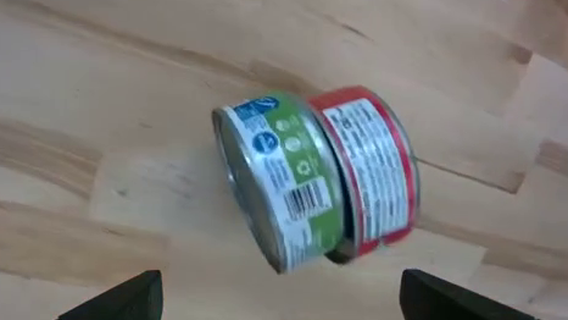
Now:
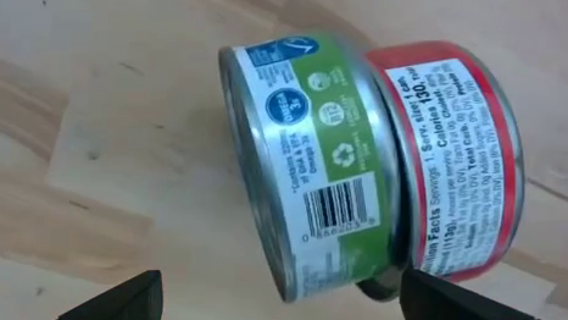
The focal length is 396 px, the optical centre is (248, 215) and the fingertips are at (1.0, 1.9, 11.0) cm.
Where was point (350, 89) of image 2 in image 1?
[302, 127]
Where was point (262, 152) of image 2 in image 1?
[254, 172]
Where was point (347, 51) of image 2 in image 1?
[297, 103]
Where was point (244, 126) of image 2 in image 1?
[238, 158]
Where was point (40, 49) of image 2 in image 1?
[81, 120]
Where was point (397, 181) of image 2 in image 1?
[338, 179]
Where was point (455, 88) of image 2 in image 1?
[366, 117]
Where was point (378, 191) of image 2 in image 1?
[327, 186]
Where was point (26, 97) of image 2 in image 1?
[70, 155]
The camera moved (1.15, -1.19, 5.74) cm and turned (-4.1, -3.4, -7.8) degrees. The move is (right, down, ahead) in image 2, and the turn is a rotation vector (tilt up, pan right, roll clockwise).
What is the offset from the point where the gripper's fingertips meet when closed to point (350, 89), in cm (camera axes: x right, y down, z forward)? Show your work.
In image 1: (302, 127)
Lens distortion: small
Without the rotation = (302, 127) rotated by (4.1, 3.4, 7.8) degrees = (341, 106)
Parallax in y = 106 − 89 = 17 px
Pixels from centre = 106 − 215 = -109 px
Depth = (focal length × move down − pixels from centre × move ahead) ÷ parallax = (396 × (-1.19) − (-109) × 5.74) ÷ 17 = (-471.24 − (-625.66)) ÷ 17 = 154.42 ÷ 17 = 9.1 cm
Right of the camera = (x − centre x) × depth ÷ focal length = (350 − 248) × 9.1 ÷ 396 = 2.3 cm
Down from the camera = (y − centre y) × depth ÷ focal length = (89 − 215) × 9.1 ÷ 396 = -2.9 cm
Offset = (right, down, depth) − fingertips = (2.3, -2.9, 9.1) − (1.0, 1.9, 11.0) = (1.3, -4.8, -1.9) cm
Would the fingertips close on that exact spot? no
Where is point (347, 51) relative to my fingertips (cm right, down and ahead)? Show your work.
In image 1: (297, 103)
Lens distortion: small
Without the rotation = (297, 103) rotated by (4.1, 3.4, 7.8) degrees = (340, 80)
Parallax in y = 80 − 51 = 29 px
Pixels from centre = 80 − 215 = -135 px
Depth = (focal length × move down − pixels from centre × move ahead) ÷ parallax = (396 × (-1.19) − (-135) × 5.74) ÷ 29 = (-471.24 − (-774.9)) ÷ 29 = 303.66 ÷ 29 = 10.5 cm
Right of the camera = (x − centre x) × depth ÷ focal length = (347 − 248) × 10.5 ÷ 396 = 2.6 cm
Down from the camera = (y − centre y) × depth ÷ focal length = (51 − 215) × 10.5 ÷ 396 = -4.3 cm
Offset = (right, down, depth) − fingertips = (2.6, -4.3, 10.5) − (1.0, 1.9, 11.0) = (1.6, -6.2, -0.5) cm
Would the fingertips close on that exact spot? no
